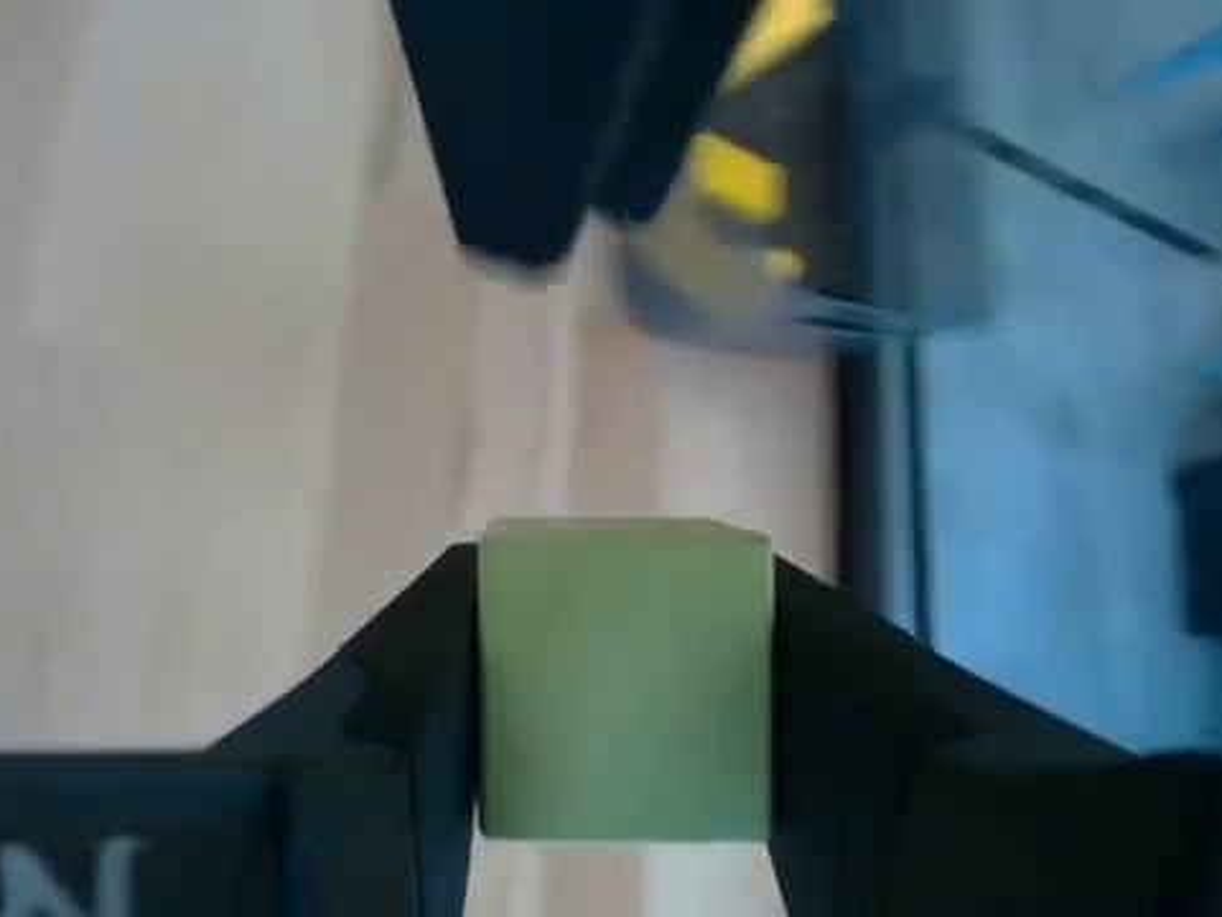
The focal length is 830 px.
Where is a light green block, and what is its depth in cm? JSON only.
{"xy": [622, 599], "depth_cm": 8.6}
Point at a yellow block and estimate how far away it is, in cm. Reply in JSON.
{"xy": [737, 177], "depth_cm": 36.2}
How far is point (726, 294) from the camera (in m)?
0.312
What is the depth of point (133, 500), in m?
0.243
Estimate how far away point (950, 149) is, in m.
0.363
